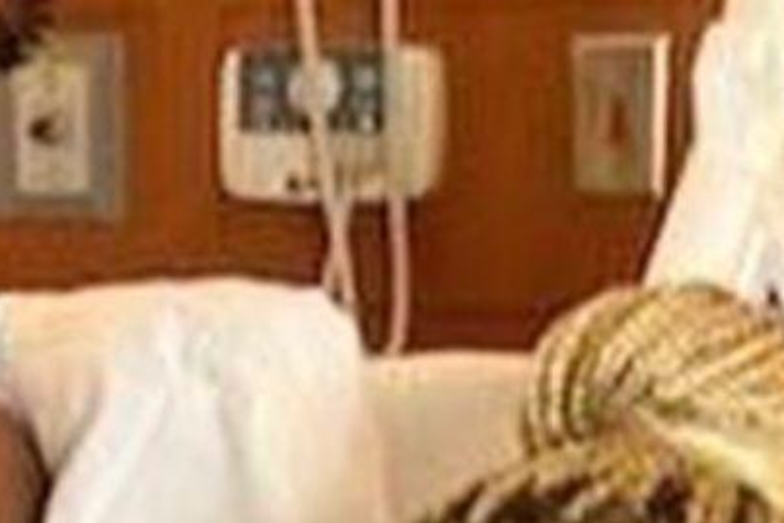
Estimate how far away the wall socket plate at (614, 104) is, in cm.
223.8
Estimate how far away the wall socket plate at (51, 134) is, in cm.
247.7
